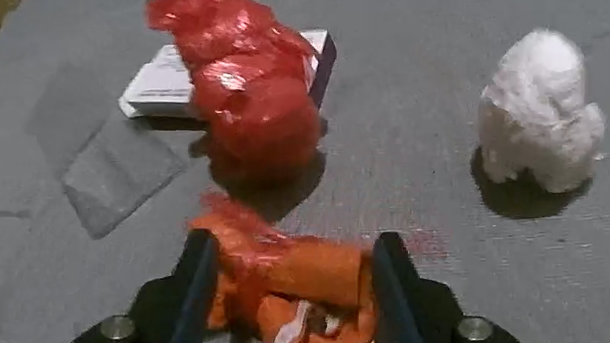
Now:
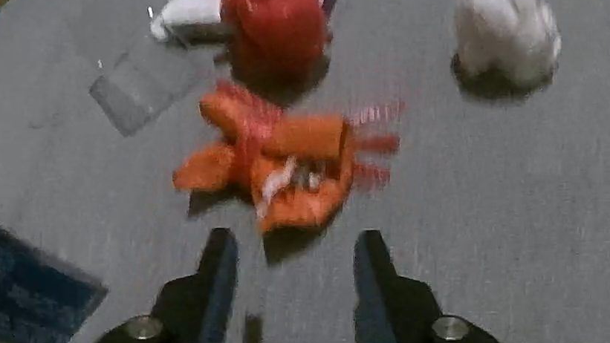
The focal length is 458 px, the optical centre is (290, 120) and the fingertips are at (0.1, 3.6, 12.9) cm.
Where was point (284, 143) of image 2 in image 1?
[292, 283]
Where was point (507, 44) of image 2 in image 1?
[546, 154]
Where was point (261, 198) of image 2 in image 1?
out of view
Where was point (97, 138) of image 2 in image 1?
[64, 240]
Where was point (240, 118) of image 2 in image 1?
[238, 249]
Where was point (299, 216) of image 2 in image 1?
out of view
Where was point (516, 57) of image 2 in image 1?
[555, 167]
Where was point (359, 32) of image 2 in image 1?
[358, 113]
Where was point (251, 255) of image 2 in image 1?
out of view
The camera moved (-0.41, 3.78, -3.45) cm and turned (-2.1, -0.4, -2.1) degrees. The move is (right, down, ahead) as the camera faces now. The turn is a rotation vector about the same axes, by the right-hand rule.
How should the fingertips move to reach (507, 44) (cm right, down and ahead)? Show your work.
In image 1: (546, 154)
Lens distortion: too large to triangulate
Depth ≈ 16.0 cm
Right of the camera ≈ 8.3 cm
Down from the camera ≈ -2.9 cm
From the fingertips = (right, down, depth) − fingertips = (8.3, -2.9, 16.0) − (0.1, 3.6, 12.9) = (8.2, -6.5, 3.1) cm
Is that point where the fingertips would close? no
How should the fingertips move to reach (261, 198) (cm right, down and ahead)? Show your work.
In image 1: out of view, so can't triangulate
Depth ≈ 16.1 cm
Right of the camera = (x − centre x) × depth ÷ focal length = (261 − 290) × 16.1 ÷ 458 = -1.0 cm
Down from the camera = (y − centre y) × depth ÷ focal length = (198 − 120) × 16.1 ÷ 458 = 2.7 cm
From the fingertips = (right, down, depth) − fingertips = (-1.0, 2.7, 16.1) − (0.1, 3.6, 12.9) = (-1.1, -0.9, 3.2) cm
Is that point where the fingertips would close? no
